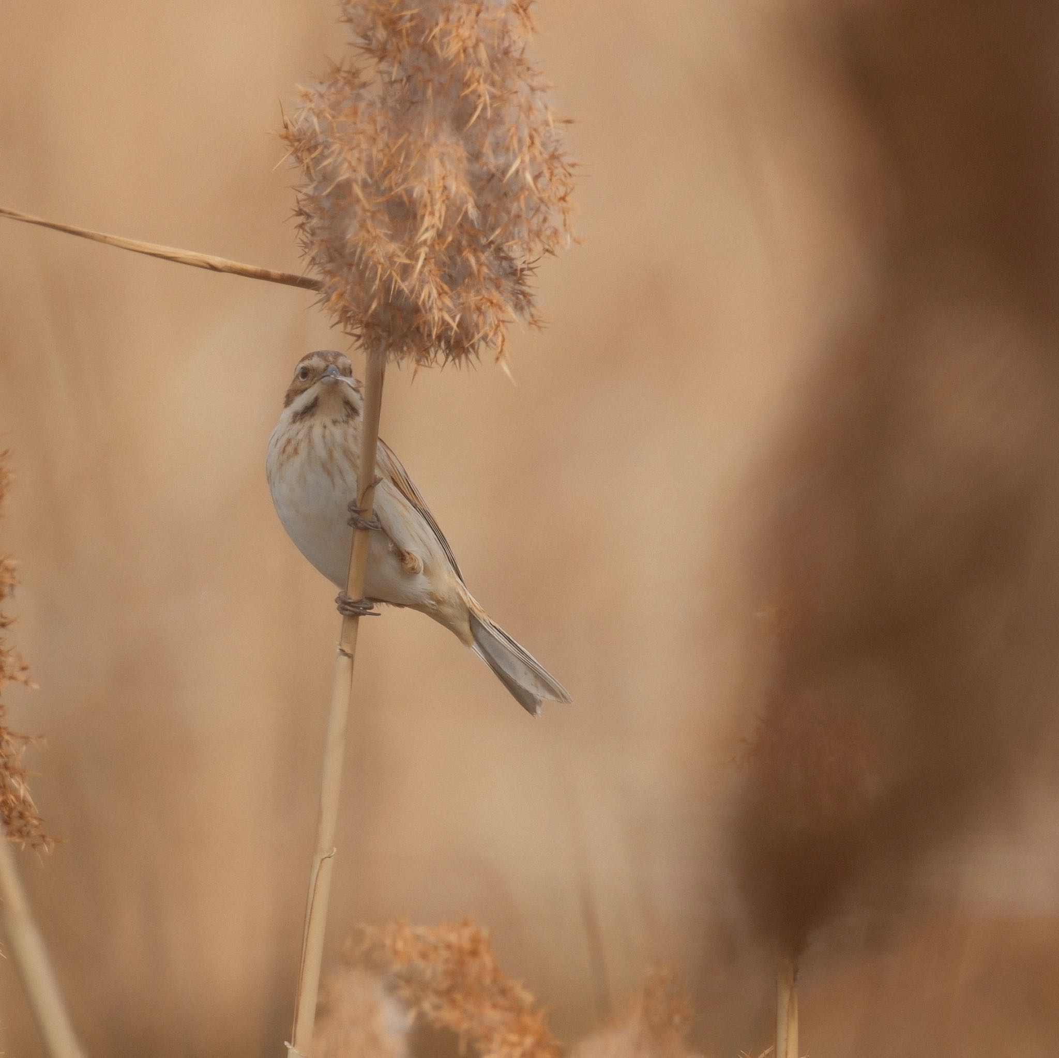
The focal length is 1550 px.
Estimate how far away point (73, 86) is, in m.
0.524
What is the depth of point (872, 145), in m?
0.542
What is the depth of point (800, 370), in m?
0.555
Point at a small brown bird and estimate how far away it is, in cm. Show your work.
Location: (393, 524)
Edges: (285, 397), (536, 714)
Apparent size = √((536 - 285)² + (714 - 397)²) = 404 px
Real size ≈ 12.5 cm
Depth = focal length · real size / apparent size = 1550 · 12.5 / 404 = 48.0 cm
